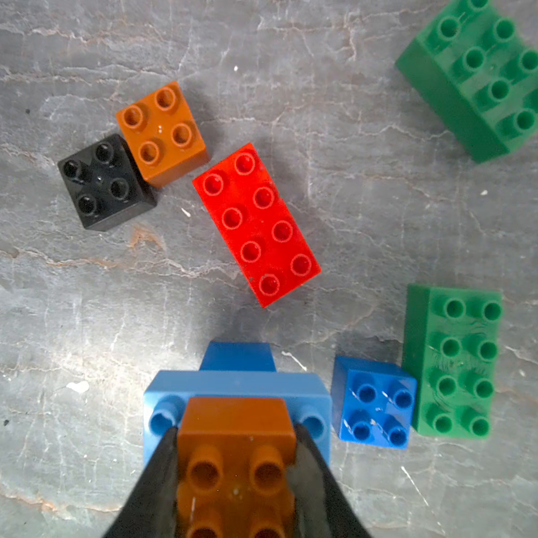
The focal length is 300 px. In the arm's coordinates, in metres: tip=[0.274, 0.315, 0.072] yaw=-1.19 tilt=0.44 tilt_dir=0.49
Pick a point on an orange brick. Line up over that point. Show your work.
Orange brick: pixel (233, 465)
Spot straight below the gripper: (237, 439)
Offset right in the picture ≈ 0.000 m
Offset up in the picture ≈ 0.002 m
Picture right, in the arm's axes = (cos(yaw), sin(yaw)) = (cos(-1.19), sin(-1.19)) = (0.372, -0.928)
Picture up, in the arm's axes = (-sin(yaw), cos(yaw)) = (0.928, 0.372)
Move = offset right × picture right + offset up × picture up = 0.000 × (0.372, -0.928) + 0.002 × (0.928, 0.372) = (0.002, 0.001) m
New position = tip + move = (0.274, 0.315) + (0.002, 0.001) = (0.276, 0.316) m
Length of the move = √(0.002² + 0.001²) = 0.002 m
Lined up already (within 0.02 m)? 0.002 < 0.02, so yes
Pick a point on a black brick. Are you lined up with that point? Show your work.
Black brick: pixel (104, 181)
Spot straight below the gripper: (237, 439)
Offset right in the picture ≈ -0.064 m
Offset up in the picture ≈ 0.086 m
Picture right, in the arm's axes = (cos(yaw), sin(yaw)) = (cos(-1.19), sin(-1.19)) = (0.372, -0.928)
Picture up, in the arm's axes = (-sin(yaw), cos(yaw)) = (0.928, 0.372)
Move = offset right × picture right + offset up × picture up = -0.064 × (0.372, -0.928) + 0.086 × (0.928, 0.372) = (0.056, 0.091) m
New position = tip + move = (0.274, 0.315) + (0.056, 0.091) = (0.330, 0.406) m
Length of the move = √(0.056² + 0.091²) = 0.107 m
Lined up (within 0.02 m)? 0.107 ≥ 0.02, so no
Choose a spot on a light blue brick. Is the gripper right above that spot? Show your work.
Light blue brick: pixel (233, 384)
Spot straight below the gripper: (237, 439)
Offset right in the picture ≈ -0.002 m
Offset up in the picture ≈ 0.011 m
Picture right, in the arm's axes = (cos(yaw), sin(yaw)) = (cos(-1.19), sin(-1.19)) = (0.372, -0.928)
Picture up, in the arm's axes = (-sin(yaw), cos(yaw)) = (0.928, 0.372)
Move = offset right × picture right + offset up × picture up = -0.002 × (0.372, -0.928) + 0.011 × (0.928, 0.372) = (0.009, 0.006) m
New position = tip + move = (0.274, 0.315) + (0.009, 0.006) = (0.283, 0.321) m
Length of the move = √(0.009² + 0.006²) = 0.011 m
Lined up (within 0.02 m)? 0.011 < 0.02, so yes
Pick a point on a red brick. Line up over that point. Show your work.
Red brick: pixel (255, 223)
Spot straight below the gripper: (237, 439)
Offset right in the picture ≈ 0.005 m
Offset up in the picture ≈ 0.068 m
Picture right, in the arm's axes = (cos(yaw), sin(yaw)) = (cos(-1.19), sin(-1.19)) = (0.372, -0.928)
Picture up, in the arm's axes = (-sin(yaw), cos(yaw)) = (0.928, 0.372)
Move = offset right × picture right + offset up × picture up = 0.005 × (0.372, -0.928) + 0.068 × (0.928, 0.372) = (0.065, 0.021) m
New position = tip + move = (0.274, 0.315) + (0.065, 0.021) = (0.339, 0.336) m
Length of the move = √(0.065² + 0.021²) = 0.068 m
Lined up already (within 0.02 m)? 0.068 ≥ 0.02, so no
